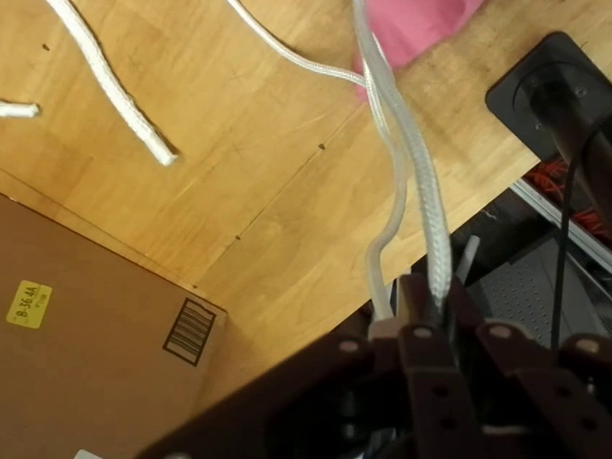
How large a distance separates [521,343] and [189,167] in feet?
1.379

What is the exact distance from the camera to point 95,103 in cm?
47.8

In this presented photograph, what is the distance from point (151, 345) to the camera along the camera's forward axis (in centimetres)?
51.4

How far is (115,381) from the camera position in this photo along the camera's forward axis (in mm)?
468

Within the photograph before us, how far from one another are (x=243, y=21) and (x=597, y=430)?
0.401 m

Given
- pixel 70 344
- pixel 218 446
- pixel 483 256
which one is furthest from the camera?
pixel 483 256

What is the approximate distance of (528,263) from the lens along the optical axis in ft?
4.352

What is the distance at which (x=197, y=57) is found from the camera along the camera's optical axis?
44.1 centimetres

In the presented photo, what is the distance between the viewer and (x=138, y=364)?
19.38 inches

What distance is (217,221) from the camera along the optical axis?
531 mm

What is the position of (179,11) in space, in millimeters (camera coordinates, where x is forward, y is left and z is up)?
(423, 99, 171)

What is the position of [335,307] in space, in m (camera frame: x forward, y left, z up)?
(0.573, -0.032, -0.086)

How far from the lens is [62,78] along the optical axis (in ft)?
1.540

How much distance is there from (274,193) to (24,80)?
237 millimetres

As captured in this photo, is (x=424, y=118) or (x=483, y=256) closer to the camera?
(x=424, y=118)

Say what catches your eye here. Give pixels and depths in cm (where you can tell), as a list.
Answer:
- tabletop (261, 142): 47.6 cm
- rope (426, 178)

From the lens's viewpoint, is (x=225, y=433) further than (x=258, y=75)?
No

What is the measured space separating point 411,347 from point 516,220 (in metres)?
1.471
